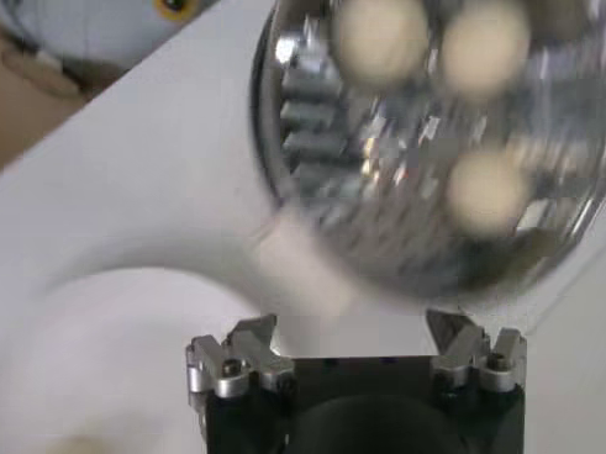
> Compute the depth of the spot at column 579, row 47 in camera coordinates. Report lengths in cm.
32.1
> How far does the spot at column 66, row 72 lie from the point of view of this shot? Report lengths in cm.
97.3
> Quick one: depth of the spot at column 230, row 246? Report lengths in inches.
18.7
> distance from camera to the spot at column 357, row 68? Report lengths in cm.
31.8
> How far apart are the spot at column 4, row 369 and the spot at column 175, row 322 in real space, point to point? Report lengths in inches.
6.4
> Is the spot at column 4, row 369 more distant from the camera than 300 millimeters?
Yes
